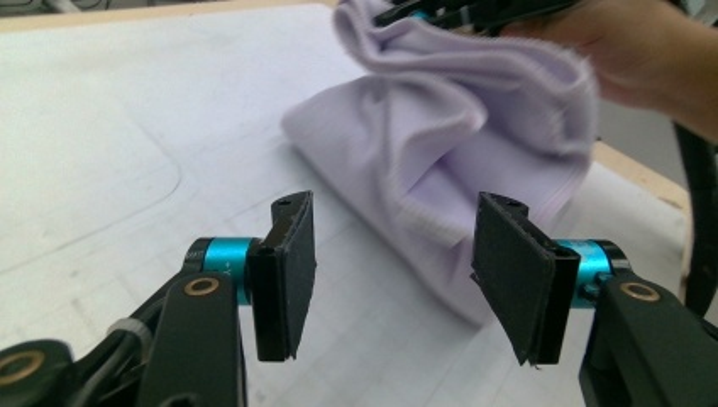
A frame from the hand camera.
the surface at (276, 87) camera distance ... 0.332 meters.
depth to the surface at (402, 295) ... 0.208 meters.
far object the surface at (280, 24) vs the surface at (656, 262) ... The surface at (280, 24).
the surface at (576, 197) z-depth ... 0.324 meters.
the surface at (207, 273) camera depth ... 0.074 meters.
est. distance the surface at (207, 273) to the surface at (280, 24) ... 0.428 meters.
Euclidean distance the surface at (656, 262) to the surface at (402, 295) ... 0.223 meters.
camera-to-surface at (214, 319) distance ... 0.061 meters.
